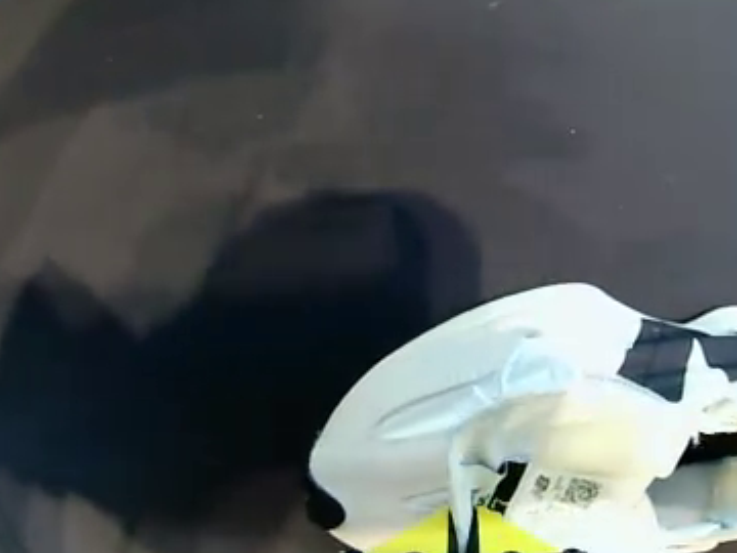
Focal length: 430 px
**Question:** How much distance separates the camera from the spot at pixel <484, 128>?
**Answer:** 0.183m.

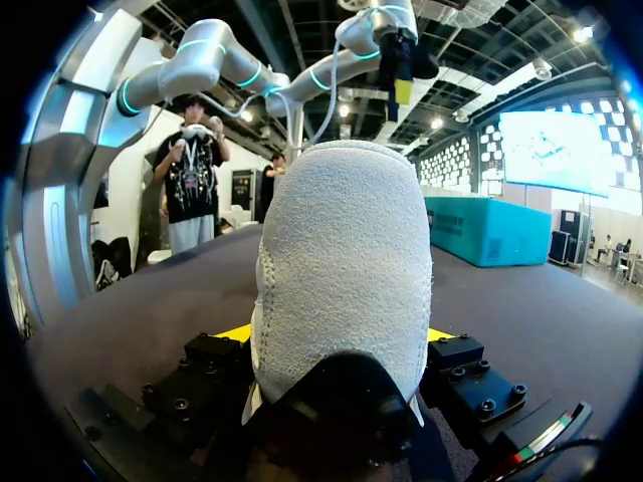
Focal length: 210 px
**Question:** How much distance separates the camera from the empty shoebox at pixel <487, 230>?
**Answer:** 0.339m.

